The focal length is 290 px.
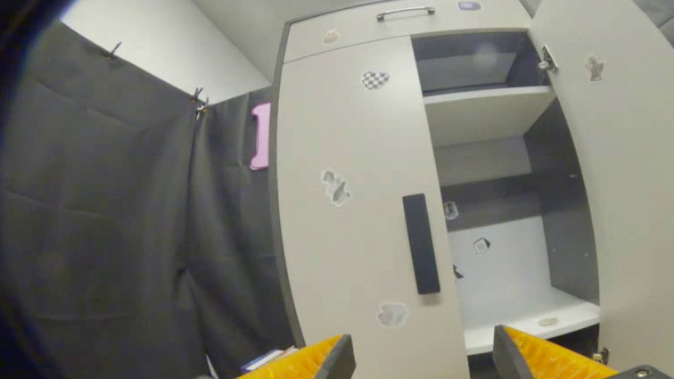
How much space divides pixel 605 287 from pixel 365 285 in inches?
15.22

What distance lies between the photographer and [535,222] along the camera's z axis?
1.806 ft

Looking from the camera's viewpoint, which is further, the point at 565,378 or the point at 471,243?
the point at 471,243

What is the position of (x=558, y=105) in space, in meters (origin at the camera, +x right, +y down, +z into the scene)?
(0.379, -0.179, 0.373)

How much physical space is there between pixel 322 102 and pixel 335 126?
0.063 meters

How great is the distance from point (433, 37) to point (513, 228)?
0.520m

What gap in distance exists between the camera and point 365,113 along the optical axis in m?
0.446

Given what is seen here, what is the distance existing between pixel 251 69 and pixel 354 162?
278.4 cm

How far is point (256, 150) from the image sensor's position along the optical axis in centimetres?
119.5

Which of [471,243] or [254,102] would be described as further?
[254,102]

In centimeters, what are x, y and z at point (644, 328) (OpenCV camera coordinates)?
(37.0, 21.4, 15.5)

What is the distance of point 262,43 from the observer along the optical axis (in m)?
2.431

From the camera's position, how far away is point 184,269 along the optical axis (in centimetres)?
105.0

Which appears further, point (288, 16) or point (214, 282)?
point (288, 16)

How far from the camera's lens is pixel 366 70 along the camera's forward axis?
466 millimetres

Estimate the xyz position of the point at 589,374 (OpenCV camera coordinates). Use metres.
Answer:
(0.088, 0.084, 0.053)

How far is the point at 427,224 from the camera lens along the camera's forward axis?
34.2 centimetres

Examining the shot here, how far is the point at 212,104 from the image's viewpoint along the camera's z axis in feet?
4.407

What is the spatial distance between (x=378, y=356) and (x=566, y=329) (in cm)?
31.3

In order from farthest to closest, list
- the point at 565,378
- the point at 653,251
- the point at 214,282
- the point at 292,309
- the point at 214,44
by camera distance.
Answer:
the point at 214,44
the point at 214,282
the point at 292,309
the point at 653,251
the point at 565,378

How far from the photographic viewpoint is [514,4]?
392 mm

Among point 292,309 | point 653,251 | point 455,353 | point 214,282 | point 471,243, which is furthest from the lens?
point 214,282

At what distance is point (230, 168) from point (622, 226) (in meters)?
1.292
